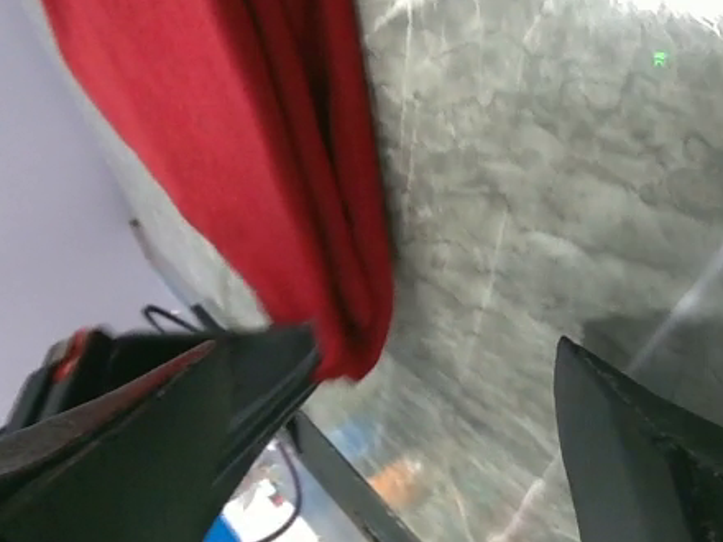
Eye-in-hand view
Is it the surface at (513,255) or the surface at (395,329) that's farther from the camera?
the surface at (395,329)
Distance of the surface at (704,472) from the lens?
0.072 m
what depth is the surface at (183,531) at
0.122 m
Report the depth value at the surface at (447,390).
0.231 m
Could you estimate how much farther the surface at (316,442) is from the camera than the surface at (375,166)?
0.345 m
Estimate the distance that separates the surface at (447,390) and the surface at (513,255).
0.092 m
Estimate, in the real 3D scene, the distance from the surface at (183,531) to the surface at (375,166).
0.104 m
